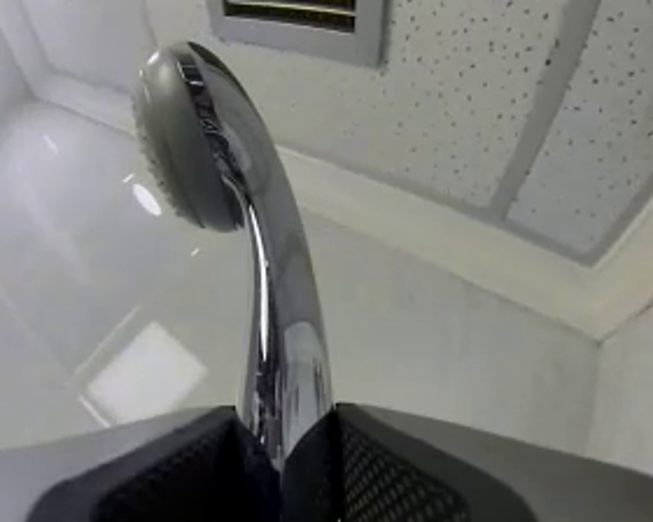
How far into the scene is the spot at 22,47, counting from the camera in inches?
about 26.9 inches
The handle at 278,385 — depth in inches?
about 3.8 inches
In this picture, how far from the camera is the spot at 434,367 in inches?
about 16.0 inches
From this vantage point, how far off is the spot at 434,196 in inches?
about 18.7 inches
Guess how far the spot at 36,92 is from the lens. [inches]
about 30.9 inches
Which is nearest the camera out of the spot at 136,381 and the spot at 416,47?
the spot at 416,47
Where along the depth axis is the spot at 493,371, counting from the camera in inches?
about 15.9 inches
